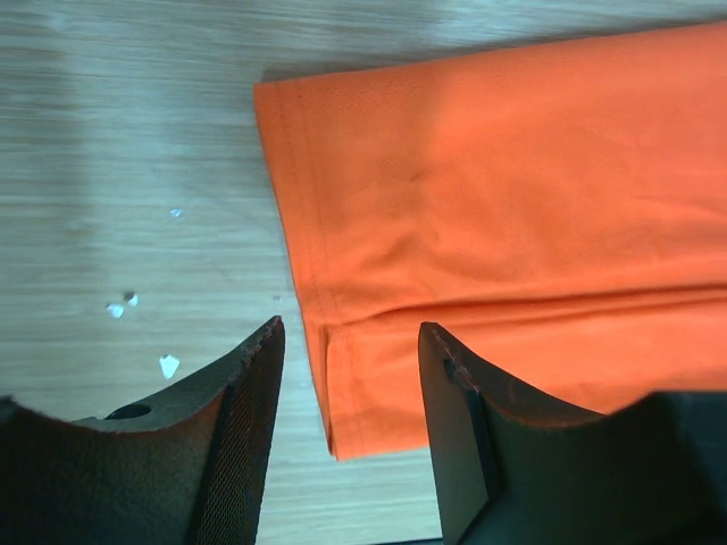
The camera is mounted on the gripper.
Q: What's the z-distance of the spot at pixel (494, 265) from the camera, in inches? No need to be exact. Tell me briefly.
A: Depth: 8 inches.
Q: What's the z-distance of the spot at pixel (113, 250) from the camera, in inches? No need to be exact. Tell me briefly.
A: Depth: 7 inches.
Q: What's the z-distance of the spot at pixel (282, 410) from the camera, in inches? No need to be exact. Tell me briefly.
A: Depth: 10 inches.
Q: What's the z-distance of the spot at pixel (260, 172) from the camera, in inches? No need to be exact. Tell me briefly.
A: Depth: 7 inches.
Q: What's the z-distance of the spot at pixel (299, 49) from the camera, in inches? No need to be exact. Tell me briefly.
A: Depth: 6 inches.
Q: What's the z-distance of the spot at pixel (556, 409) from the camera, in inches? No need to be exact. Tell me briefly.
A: Depth: 3 inches.
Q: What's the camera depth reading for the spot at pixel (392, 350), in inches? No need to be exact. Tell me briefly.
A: Maybe 9 inches.
